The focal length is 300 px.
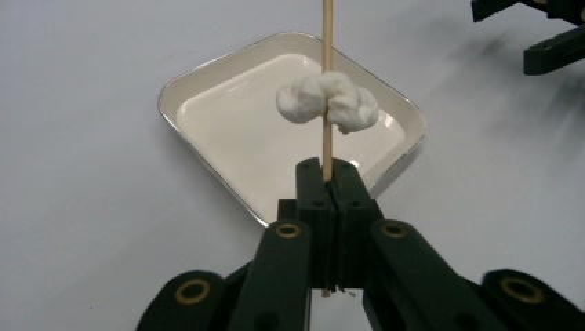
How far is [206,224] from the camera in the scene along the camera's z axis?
17.4 cm

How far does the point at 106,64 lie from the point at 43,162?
0.322ft

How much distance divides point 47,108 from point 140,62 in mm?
74

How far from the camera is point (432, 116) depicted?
0.821 ft

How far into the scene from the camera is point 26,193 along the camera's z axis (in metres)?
0.172

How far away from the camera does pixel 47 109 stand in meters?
0.208

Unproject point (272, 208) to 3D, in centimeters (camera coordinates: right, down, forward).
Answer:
(-1.2, 2.6, 18.2)

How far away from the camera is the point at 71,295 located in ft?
0.477

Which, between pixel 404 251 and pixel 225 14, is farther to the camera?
pixel 225 14

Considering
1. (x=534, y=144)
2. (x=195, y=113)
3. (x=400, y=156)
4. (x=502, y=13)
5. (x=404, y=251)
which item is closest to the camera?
(x=404, y=251)

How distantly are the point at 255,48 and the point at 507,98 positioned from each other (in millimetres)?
233

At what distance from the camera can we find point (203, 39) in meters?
0.274

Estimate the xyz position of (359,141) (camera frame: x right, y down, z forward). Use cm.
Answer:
(4.9, -1.8, 22.2)

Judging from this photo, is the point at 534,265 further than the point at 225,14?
No

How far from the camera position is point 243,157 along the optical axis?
0.202 m

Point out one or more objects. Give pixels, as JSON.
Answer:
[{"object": "thin wooden skewer", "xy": [327, 42]}, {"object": "tray", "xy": [207, 159]}]

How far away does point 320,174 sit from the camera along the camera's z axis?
0.322 ft

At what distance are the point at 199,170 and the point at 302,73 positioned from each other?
0.125 m
